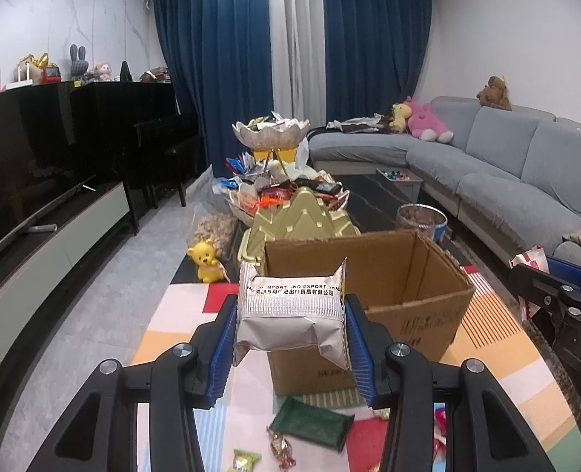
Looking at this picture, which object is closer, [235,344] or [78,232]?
[235,344]

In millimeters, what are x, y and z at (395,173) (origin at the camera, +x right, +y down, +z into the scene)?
(795, -474, 1838)

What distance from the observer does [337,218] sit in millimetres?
411

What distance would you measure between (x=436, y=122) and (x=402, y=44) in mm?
1003

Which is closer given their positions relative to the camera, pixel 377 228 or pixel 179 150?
pixel 377 228

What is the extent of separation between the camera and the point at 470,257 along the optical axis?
1172 mm

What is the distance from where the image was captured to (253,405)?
0.286 metres

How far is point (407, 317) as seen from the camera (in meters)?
0.227

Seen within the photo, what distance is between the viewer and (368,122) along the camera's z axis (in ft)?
7.074

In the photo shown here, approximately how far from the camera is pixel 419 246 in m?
0.354

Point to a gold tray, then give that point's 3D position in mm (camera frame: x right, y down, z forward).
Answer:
(302, 217), at (18, -27, 388)

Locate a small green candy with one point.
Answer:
(243, 466)

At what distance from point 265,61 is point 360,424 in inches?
108.09

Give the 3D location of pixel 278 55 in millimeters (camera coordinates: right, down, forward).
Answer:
(-118, -1783, 2136)

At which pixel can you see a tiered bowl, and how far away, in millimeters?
(270, 132), 555 millimeters

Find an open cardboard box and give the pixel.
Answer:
(413,285)

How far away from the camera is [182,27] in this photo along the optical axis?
1.903 m

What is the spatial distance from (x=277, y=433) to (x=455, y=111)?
2.684 metres

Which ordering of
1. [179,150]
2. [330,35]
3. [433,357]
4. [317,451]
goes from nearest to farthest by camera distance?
[317,451]
[433,357]
[179,150]
[330,35]

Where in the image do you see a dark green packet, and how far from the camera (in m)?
(311, 424), 0.252 m

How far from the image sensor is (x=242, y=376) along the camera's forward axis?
0.327m

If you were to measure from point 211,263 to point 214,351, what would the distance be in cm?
44.5

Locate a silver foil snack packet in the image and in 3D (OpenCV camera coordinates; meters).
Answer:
(290, 311), at (0.000, 0.029, 0.099)
